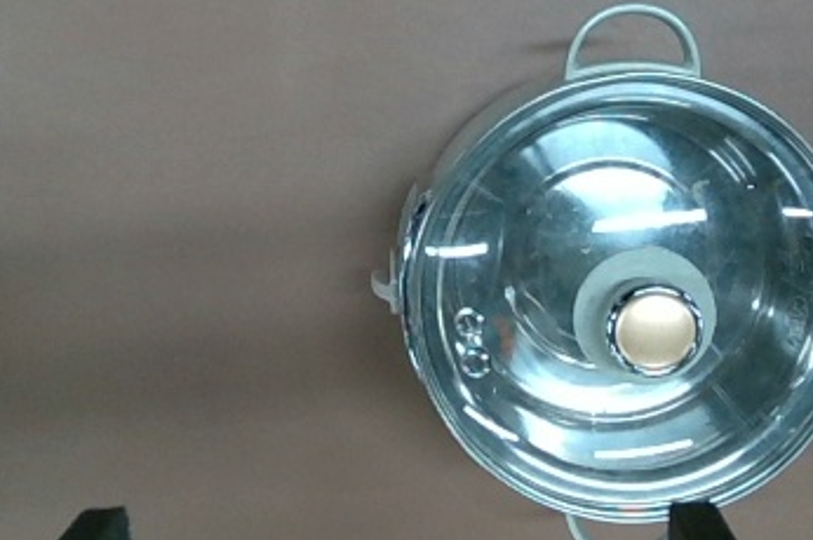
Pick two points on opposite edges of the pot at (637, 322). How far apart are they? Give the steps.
True size ≈ 24.2 cm
Edge pixels: (469, 452), (791, 130)
Apparent size = √((791 - 469)² + (452 - 130)²) = 455 px
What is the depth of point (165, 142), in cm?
60.4
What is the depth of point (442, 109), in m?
0.600
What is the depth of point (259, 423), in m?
0.624
